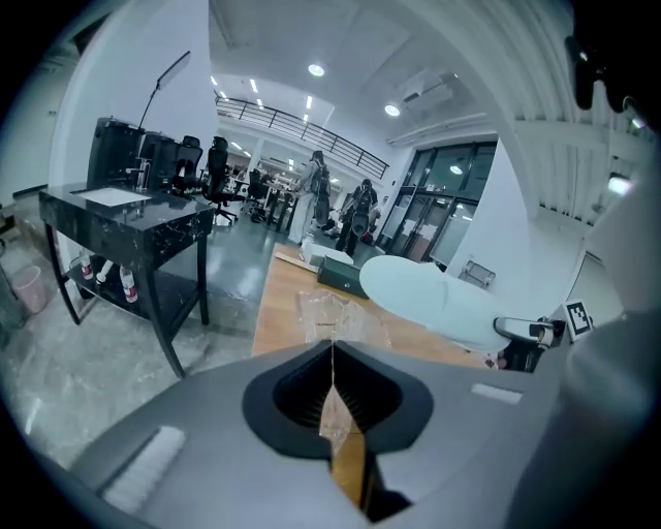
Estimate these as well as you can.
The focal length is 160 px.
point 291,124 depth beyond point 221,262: 3.1 metres
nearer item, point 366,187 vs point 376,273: Point 376,273
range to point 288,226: 3.0 metres
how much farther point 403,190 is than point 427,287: 4.8 metres
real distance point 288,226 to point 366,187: 1.7 metres
